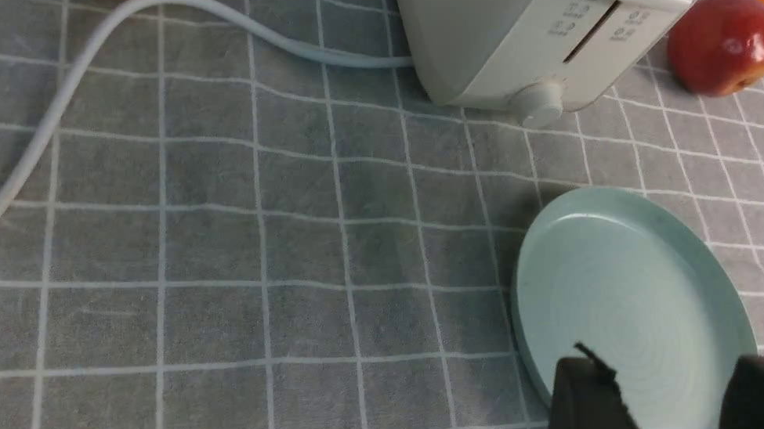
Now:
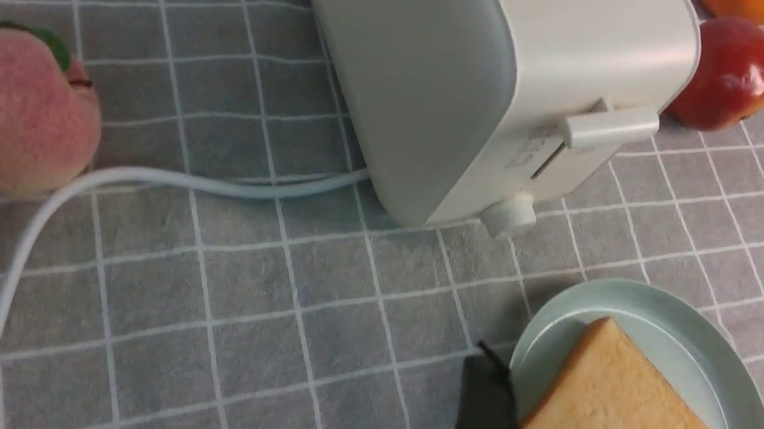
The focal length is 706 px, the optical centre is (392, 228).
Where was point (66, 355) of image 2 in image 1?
[124, 141]
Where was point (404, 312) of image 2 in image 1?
[430, 182]
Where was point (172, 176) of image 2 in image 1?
[236, 15]
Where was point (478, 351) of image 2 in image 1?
[495, 228]
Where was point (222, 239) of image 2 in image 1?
[272, 83]
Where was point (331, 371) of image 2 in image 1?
[361, 213]
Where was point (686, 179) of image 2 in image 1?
[687, 135]
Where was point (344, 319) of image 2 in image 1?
[375, 175]
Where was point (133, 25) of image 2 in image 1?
out of view
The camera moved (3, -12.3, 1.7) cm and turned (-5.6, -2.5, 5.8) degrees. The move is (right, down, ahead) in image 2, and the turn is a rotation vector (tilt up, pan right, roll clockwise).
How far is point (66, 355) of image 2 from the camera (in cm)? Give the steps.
Same point in image 1: (124, 141)
Lens distortion: small
Without the rotation = (124, 141) rotated by (5.6, 2.5, -5.8) degrees = (144, 98)
Parallax in y = 98 - 355 = -257 px
Pixels from centre = 98 - 228 = -130 px
Depth = (focal length · move down - pixels from centre · move ahead) / parallax = (706 · (-12.3) - (-130) · 1.7) / (-257) = (-8683.8 - (-221)) / (-257) = -8462.8 / (-257) = 32.9 cm
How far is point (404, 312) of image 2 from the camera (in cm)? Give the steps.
Same point in image 1: (430, 182)
Lens distortion: small
Without the rotation = (430, 182) rotated by (5.6, 2.5, -5.8) degrees = (453, 107)
Parallax in y = 107 - 312 = -205 px
Pixels from centre = 107 - 228 = -121 px
Depth = (focal length · move down - pixels from centre · move ahead) / parallax = (706 · (-12.3) - (-121) · 1.7) / (-205) = (-8683.8 - (-205.7)) / (-205) = -8478.1 / (-205) = 41.4 cm
